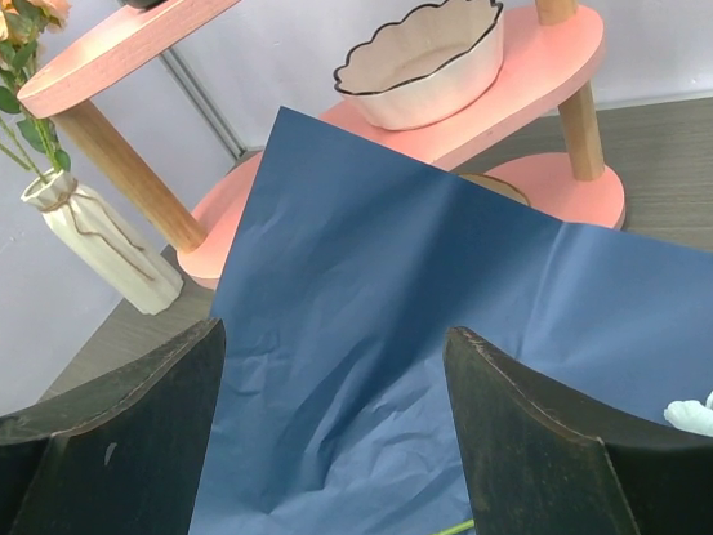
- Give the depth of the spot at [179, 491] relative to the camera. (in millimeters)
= 110
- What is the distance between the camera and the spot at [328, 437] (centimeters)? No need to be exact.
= 42
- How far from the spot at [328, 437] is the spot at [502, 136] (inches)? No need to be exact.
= 11
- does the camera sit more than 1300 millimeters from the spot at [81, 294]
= no
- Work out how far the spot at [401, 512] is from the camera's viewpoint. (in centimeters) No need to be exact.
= 39
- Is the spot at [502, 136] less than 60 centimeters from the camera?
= yes
